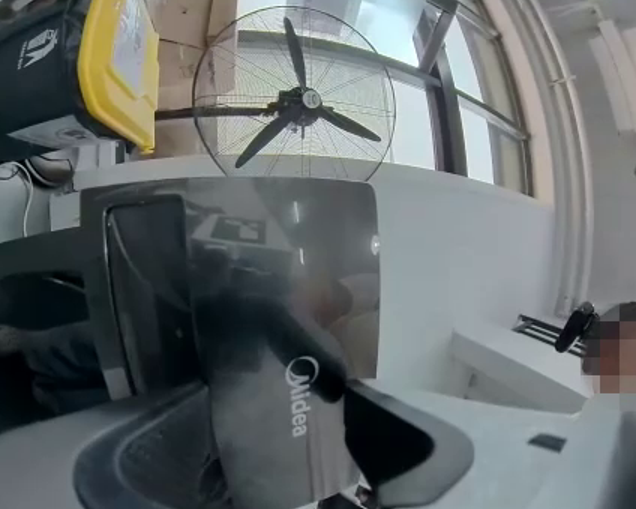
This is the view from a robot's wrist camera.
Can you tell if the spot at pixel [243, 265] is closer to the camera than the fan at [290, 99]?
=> Yes
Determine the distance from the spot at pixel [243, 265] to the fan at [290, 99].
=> The real-world distance between the spot at pixel [243, 265] and the fan at [290, 99] is approximately 0.863 m.
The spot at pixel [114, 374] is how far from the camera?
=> From the viewpoint of this photo, the spot at pixel [114, 374] is 0.073 m away.
